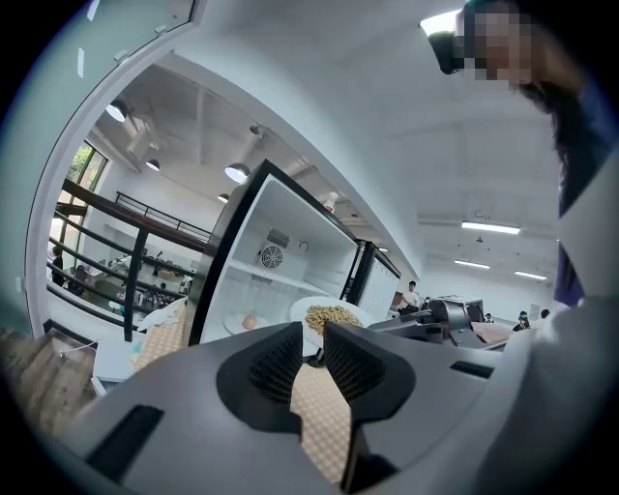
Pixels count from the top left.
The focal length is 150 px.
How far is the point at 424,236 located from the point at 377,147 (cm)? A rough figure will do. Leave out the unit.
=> 366
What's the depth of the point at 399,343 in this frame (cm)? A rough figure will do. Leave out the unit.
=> 6
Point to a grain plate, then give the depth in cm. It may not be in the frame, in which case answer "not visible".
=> 329,316, 23 centimetres
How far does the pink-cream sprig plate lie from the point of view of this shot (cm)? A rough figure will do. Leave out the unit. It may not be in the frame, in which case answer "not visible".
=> not visible
